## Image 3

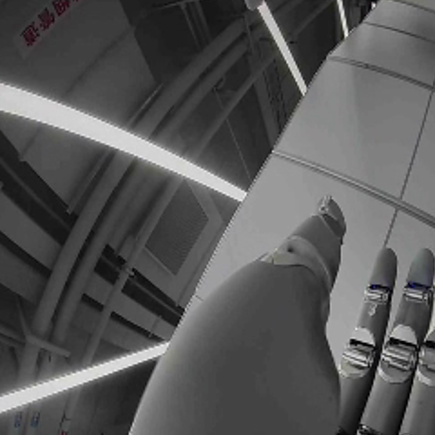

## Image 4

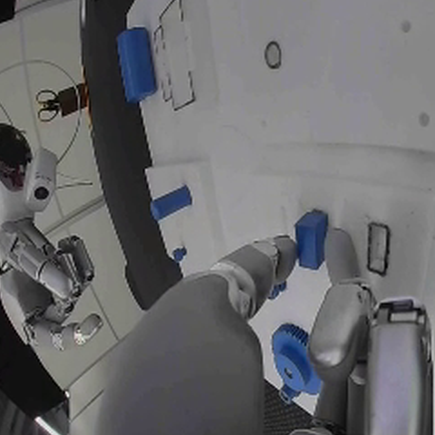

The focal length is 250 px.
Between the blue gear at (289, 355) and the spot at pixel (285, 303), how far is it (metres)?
~0.03 metres

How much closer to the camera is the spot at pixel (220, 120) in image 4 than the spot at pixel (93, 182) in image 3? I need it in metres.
1.99 metres

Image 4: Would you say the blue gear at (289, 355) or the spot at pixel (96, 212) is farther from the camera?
The spot at pixel (96, 212)

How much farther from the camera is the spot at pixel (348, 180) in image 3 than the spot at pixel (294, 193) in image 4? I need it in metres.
1.12 metres

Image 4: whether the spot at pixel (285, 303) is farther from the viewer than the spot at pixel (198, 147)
No

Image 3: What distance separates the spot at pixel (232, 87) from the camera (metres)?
~3.25 metres

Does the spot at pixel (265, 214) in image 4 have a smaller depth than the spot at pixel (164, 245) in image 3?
Yes

